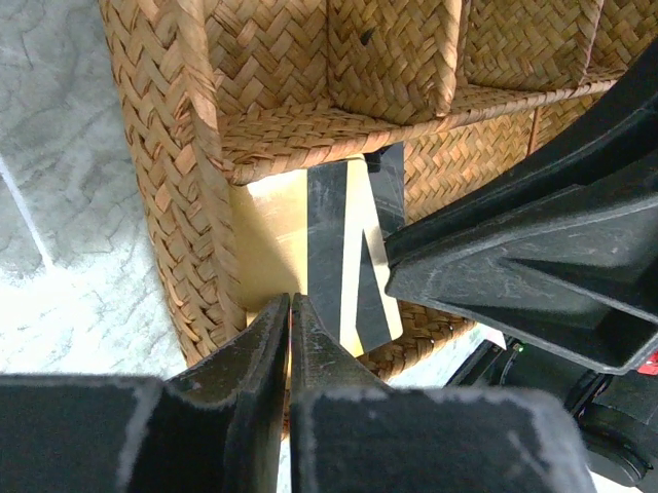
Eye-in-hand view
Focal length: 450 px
(1) So which is further, point (156, 121) or point (651, 301)? Tell me briefly.
Solution: For point (156, 121) versus point (651, 301), the deeper object is point (651, 301).
(2) Can you see whether point (513, 95) or point (21, 99) is farther from the camera? Tell me briefly.
Solution: Measured from the camera, the farther of point (513, 95) and point (21, 99) is point (513, 95).
(3) What's the camera's distance to point (162, 241)? No need to be exact. Tell me briefly.
Solution: In camera coordinates, point (162, 241) has a depth of 14 cm.
(4) what is distance of point (273, 143) to the camera
No need to be exact. Tell me briefly.
Solution: In this image, the depth of point (273, 143) is roughly 13 cm.
(5) distance camera point (51, 48)
No need to be exact. Tell me briefly.
Solution: Point (51, 48) is at a depth of 12 cm.
(6) Report the point-to-point distance between point (273, 143) and point (162, 241). No need to be exact. Tell me briefly.
Solution: The estimated distance from point (162, 241) to point (273, 143) is 5 cm.
(7) Between point (651, 301) and point (21, 99), how far is it? No need to be exact. Tell me briefly.
Solution: The 3D distance between point (21, 99) and point (651, 301) comes to 19 cm.
